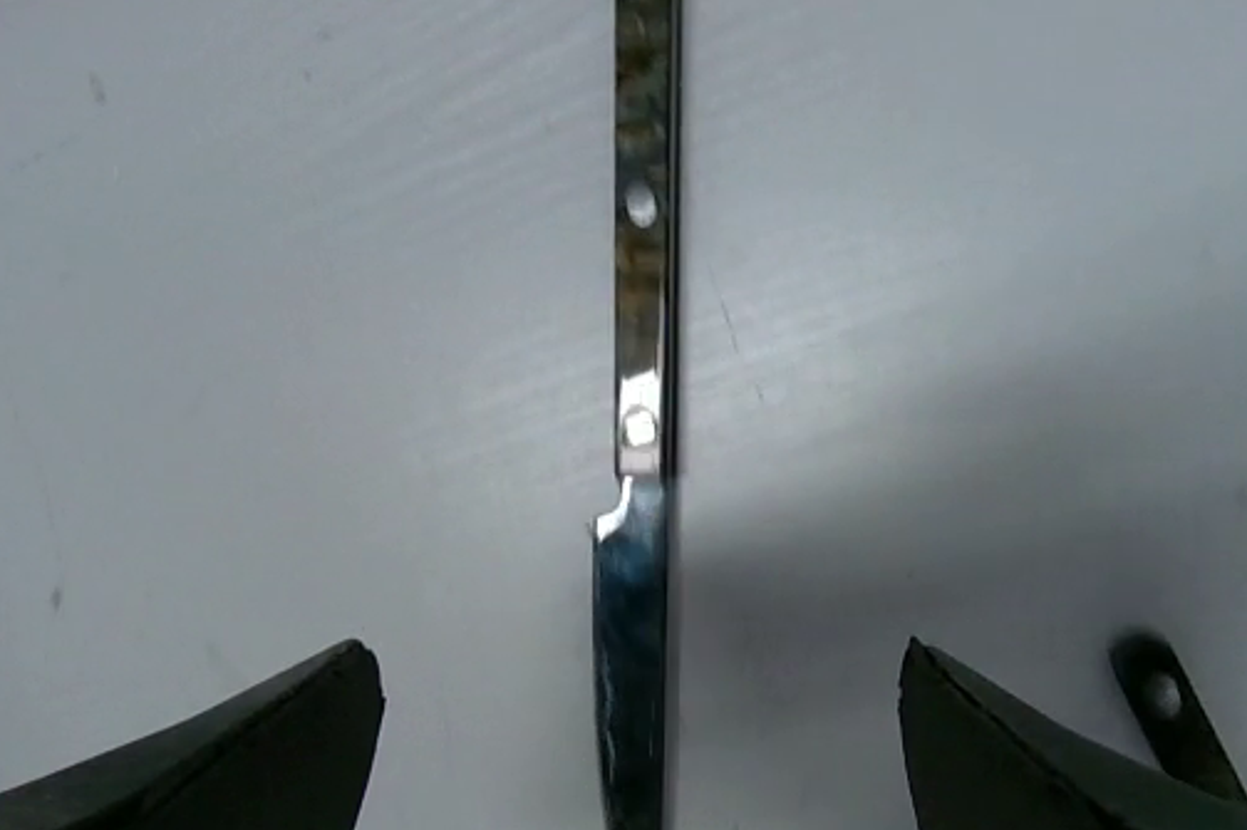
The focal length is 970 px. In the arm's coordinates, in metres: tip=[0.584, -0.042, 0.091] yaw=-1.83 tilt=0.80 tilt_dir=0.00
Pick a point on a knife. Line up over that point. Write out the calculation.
Knife: pixel (633, 531)
Going straight down, the gripper lands at: (739, 590)
Gap right in the picture ≈ -0.025 m
Gap up in the picture ≈ 0.013 m
Picture right, in the arm's axes = (cos(yaw), sin(yaw)) = (cos(-1.83), sin(-1.83)) = (-0.256, -0.967)
Picture up, in the arm's axes = (-sin(yaw), cos(yaw)) = (0.967, -0.256)
Move = gap right · picture right + gap up · picture up = -0.025 · (-0.256, -0.967) + 0.013 · (0.967, -0.256) = (0.019, 0.021) m
Target = tip + move = (0.584, -0.042) + (0.019, 0.021) = (0.603, -0.021) m
Distance to move = √(0.019² + 0.021²) = 0.028 m
Already lined up (within 0.02 m)? 0.028 ≥ 0.02, so no
